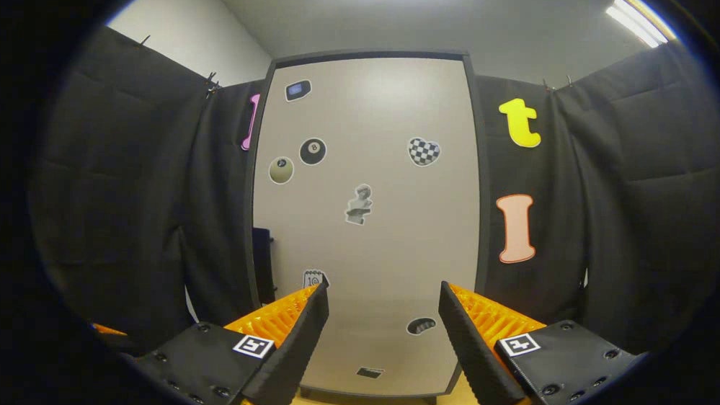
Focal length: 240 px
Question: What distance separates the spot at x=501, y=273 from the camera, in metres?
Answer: 0.902 m

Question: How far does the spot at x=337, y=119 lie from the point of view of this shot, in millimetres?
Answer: 340 mm

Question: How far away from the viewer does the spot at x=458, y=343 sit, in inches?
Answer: 3.8 in

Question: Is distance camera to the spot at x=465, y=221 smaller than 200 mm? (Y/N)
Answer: N

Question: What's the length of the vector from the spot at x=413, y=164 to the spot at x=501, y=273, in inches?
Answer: 37.4 in

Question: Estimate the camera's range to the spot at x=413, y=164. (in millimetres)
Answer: 316 mm

